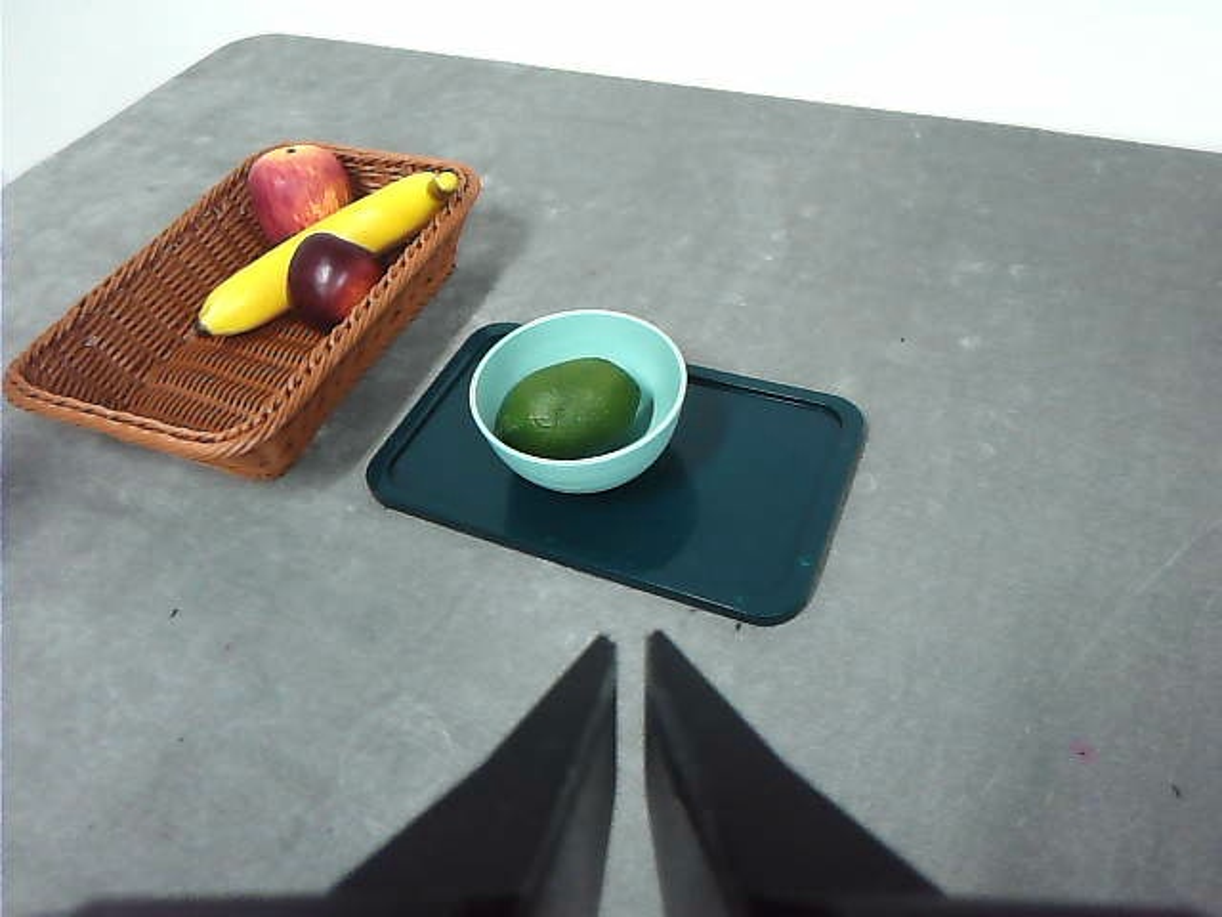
the teal bowl real width ... 11.5 centimetres
